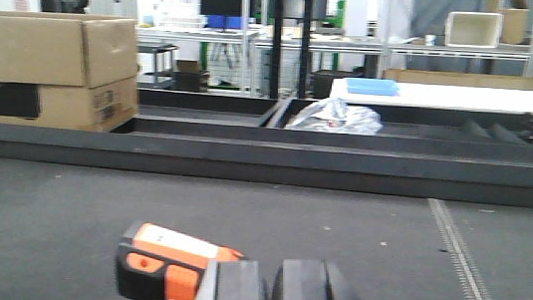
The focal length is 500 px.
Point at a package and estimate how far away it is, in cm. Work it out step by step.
Location: (331, 114)
Edge pixels: (300, 112), (380, 119)
Span in pixels = sqrt((380 - 300)**2 + (119 - 112)**2) = 80 px
Real span ~ 27.1 cm
Distance = focal length * real span / span in pixels = 500 * 27.1 / 80 = 169.4 cm
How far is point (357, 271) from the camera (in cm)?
68.8
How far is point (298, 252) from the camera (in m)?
0.723
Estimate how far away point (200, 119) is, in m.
1.693
